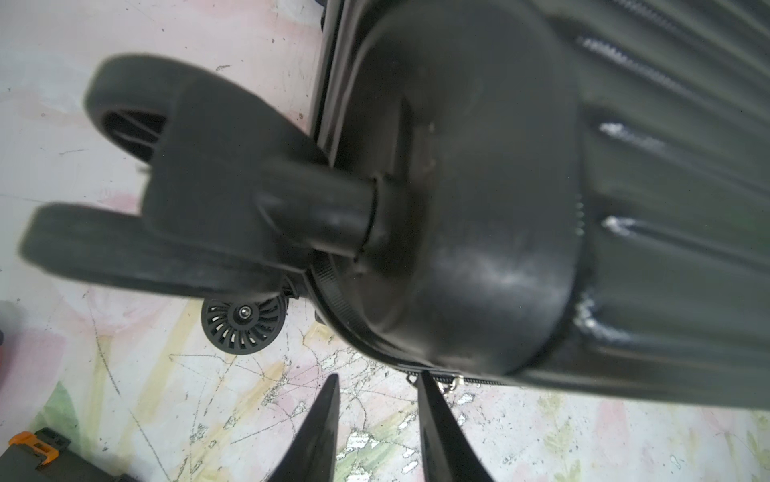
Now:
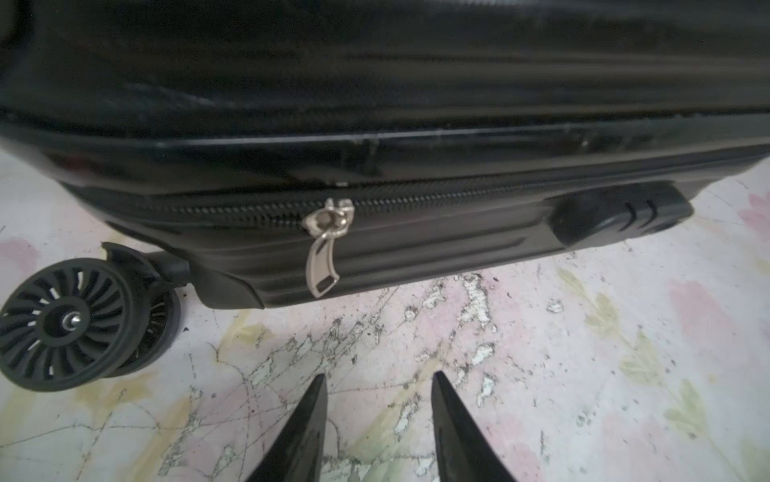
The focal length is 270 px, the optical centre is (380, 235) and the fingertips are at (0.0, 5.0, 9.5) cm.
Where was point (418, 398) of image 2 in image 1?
[417, 413]
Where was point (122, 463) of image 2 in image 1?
[242, 390]
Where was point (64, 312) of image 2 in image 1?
[241, 307]
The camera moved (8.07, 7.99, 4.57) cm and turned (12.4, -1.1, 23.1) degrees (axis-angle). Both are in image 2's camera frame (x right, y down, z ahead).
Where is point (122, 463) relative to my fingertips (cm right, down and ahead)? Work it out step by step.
Same point in image 1: (242, 390)
Lens distortion: small
Without the rotation = (242, 390) rotated by (-12.4, 1.1, -23.1) degrees = (320, 530)
Disparity in x = 320 - 122 = 198 px
Pixels from centre = 320 - 380 = -60 px
Depth = (focal length * move right - pixels from centre * move ahead) / disparity = (270 * 8.07 - (-60) * 4.57) / 198 = (2178.9 - (-274.2)) / 198 = 2453.1 / 198 = 12.4 cm
Right of the camera ~ -11.9 cm
Down from the camera ~ 9.8 cm
From the fingertips = (right, down, depth) - fingertips = (-11.9, 9.8, 12.4) - (0.0, 5.0, 9.5) = (-11.9, 4.8, 2.9) cm
Would the fingertips close on that exact spot? no
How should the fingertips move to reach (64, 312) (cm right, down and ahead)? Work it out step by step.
Same point in image 1: (241, 307)
Lens distortion: small
Without the rotation = (241, 307) rotated by (-12.4, 1.1, -23.1) degrees = (288, 427)
Disparity in x = 288 - 64 = 224 px
Pixels from centre = 288 - 380 = -92 px
Depth = (focal length * move right - pixels from centre * move ahead) / disparity = (270 * 8.07 - (-92) * 4.57) / 224 = (2178.9 - (-420.44)) / 224 = 2599.34 / 224 = 11.6 cm
Right of the camera ~ -13.6 cm
Down from the camera ~ 3.1 cm
From the fingertips = (right, down, depth) - fingertips = (-13.6, 3.1, 11.6) - (0.0, 5.0, 9.5) = (-13.6, -1.9, 2.1) cm
Would the fingertips close on that exact spot? no
